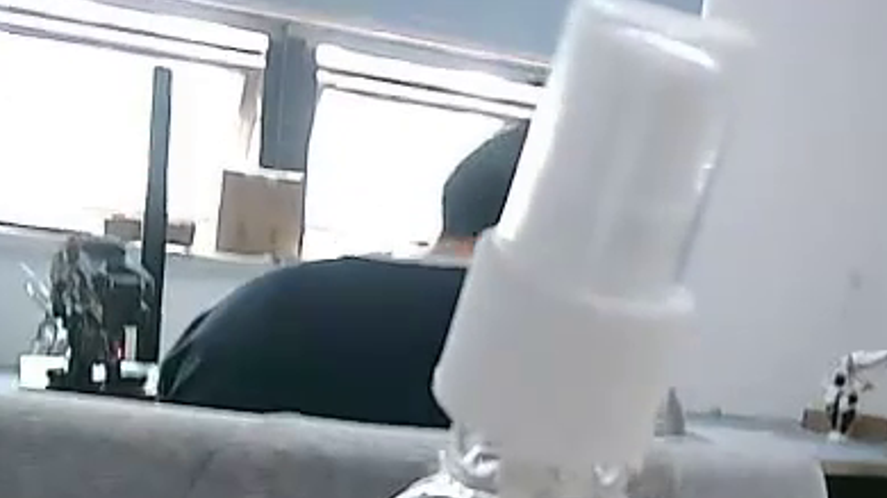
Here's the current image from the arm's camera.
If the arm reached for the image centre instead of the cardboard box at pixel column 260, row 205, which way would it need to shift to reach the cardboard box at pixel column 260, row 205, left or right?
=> left
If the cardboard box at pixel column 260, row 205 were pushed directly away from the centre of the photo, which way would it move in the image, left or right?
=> left
